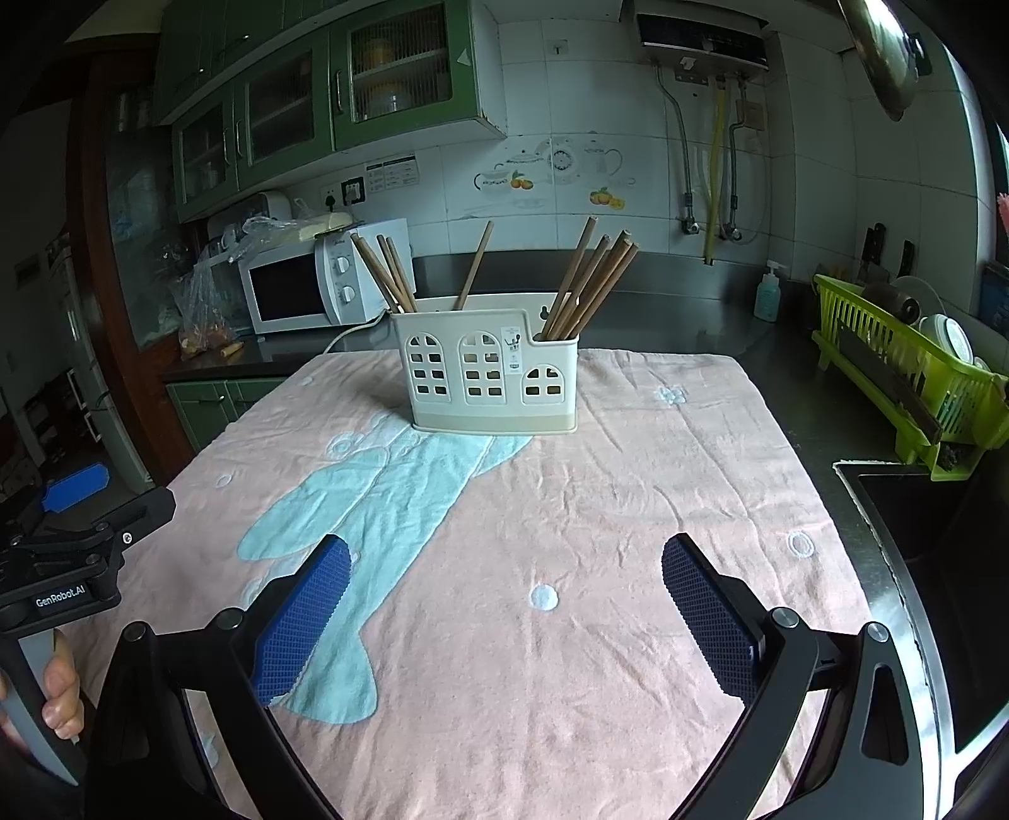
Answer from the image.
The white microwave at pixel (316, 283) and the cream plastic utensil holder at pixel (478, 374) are 71 centimetres apart.
